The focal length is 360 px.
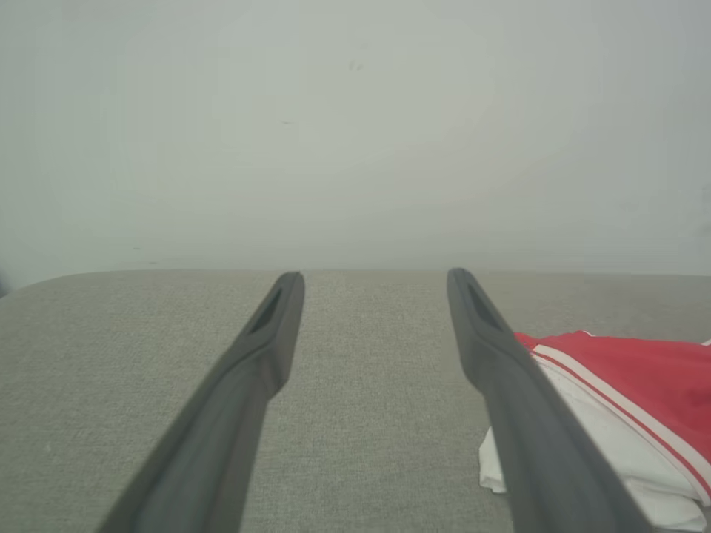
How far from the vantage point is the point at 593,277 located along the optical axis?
0.48m

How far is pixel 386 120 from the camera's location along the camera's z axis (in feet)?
1.88

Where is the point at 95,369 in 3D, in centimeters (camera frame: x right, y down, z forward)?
(-20.8, 8.2, 30.7)

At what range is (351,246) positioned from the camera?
26.35 inches

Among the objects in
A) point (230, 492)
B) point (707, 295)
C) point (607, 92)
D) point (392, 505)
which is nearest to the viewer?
point (230, 492)

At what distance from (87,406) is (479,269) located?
0.61m

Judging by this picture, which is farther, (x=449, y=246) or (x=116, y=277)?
(x=449, y=246)

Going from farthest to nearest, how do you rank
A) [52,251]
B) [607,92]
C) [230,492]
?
1. [52,251]
2. [607,92]
3. [230,492]

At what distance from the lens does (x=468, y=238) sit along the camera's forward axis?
66.8cm

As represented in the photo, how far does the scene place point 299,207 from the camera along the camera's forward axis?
63.5 cm

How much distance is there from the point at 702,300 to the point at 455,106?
0.45 meters

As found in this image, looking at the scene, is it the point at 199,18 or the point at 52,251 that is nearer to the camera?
the point at 199,18

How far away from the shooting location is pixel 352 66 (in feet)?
1.76

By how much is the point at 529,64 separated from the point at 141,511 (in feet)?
2.21

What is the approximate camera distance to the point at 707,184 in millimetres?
630

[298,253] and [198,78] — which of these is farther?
[298,253]

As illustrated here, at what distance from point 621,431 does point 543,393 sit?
238 mm

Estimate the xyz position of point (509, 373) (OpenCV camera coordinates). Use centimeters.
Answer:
(3.0, 2.1, 6.9)

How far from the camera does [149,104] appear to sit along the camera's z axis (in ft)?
1.83

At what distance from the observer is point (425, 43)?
0.52 metres

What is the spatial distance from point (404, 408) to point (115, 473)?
7.35 inches

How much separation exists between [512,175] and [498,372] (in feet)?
2.06

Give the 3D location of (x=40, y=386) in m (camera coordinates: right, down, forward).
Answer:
(-0.239, 0.091, 0.290)
